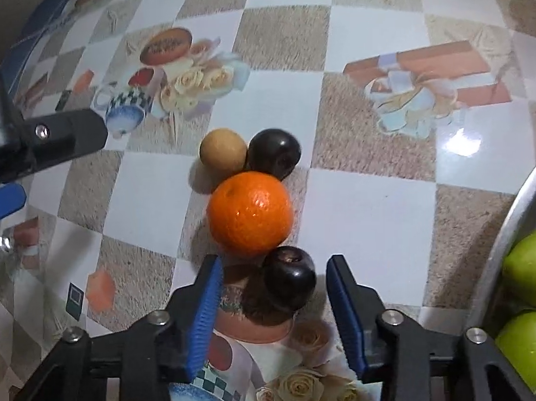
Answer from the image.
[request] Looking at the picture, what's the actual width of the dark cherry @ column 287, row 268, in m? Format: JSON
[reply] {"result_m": 0.022}
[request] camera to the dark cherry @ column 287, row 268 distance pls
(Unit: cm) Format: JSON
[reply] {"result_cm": 11.8}
